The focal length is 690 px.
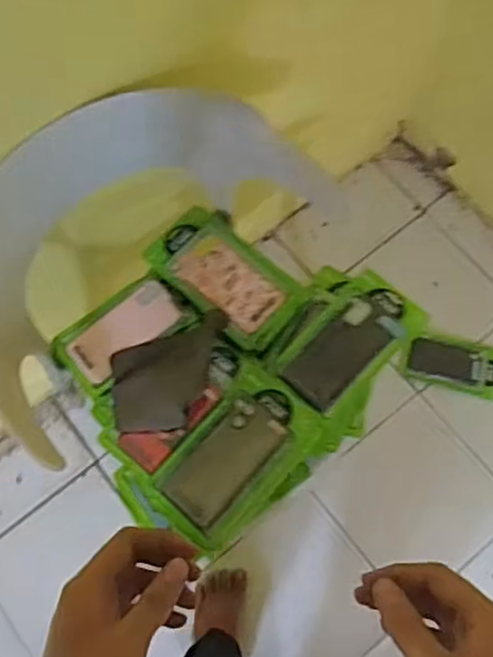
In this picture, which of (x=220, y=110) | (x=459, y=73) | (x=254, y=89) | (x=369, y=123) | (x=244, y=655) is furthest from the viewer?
(x=369, y=123)

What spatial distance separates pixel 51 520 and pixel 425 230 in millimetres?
983

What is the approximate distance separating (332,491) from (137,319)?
0.59 metres

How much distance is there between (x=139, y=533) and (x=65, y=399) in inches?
39.34

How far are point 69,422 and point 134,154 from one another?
66.9 cm

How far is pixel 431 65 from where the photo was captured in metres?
1.37

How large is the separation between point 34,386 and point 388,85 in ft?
3.21

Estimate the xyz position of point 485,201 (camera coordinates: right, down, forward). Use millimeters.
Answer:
(515, -275, 1491)

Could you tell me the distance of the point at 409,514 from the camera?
4.379ft

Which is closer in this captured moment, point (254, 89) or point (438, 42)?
point (254, 89)

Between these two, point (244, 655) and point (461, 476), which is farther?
point (461, 476)

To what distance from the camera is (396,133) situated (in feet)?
5.08

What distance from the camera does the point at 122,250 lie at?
3.724ft

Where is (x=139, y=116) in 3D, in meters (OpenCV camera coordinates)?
(-0.137, -0.270, 0.876)

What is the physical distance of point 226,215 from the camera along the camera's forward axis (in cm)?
100.3

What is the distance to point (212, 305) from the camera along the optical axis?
92.4 cm

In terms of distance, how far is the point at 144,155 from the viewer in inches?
35.77

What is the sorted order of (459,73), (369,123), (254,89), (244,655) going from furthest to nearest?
(369,123) > (459,73) > (244,655) > (254,89)

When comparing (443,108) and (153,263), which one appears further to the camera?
(443,108)

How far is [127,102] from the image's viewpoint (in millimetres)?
857

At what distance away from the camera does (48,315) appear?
104.6cm

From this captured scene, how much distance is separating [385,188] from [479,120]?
0.26m

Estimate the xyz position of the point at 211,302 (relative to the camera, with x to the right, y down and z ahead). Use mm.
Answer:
(-48, -35, 931)
